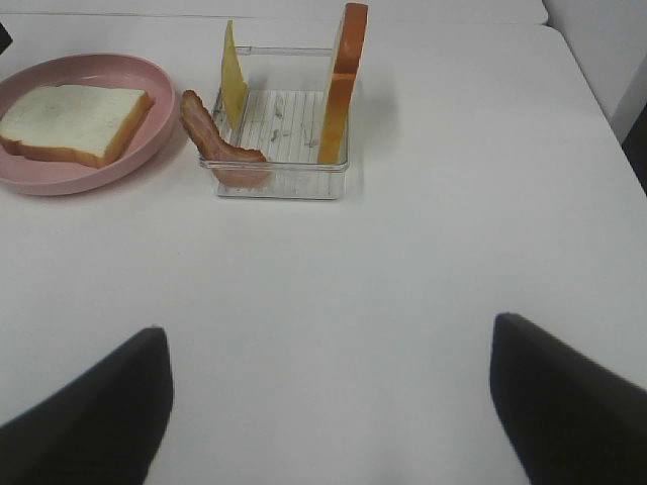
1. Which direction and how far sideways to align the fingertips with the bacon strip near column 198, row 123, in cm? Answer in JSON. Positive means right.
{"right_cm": -10.0}
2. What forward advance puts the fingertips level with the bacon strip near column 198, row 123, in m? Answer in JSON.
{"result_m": 0.338}
